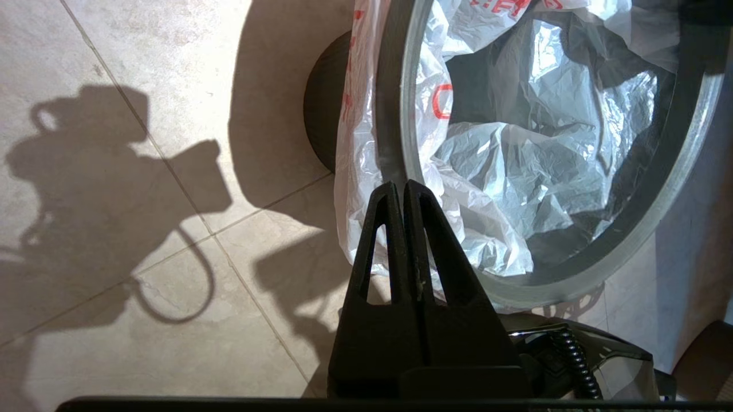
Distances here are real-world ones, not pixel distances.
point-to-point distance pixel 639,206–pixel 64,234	51.0cm.
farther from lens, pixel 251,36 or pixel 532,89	Pixel 251,36.
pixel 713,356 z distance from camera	95.8cm.
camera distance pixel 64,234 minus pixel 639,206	12.1cm.
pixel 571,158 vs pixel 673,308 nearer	Pixel 571,158.
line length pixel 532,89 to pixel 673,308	103.1cm.
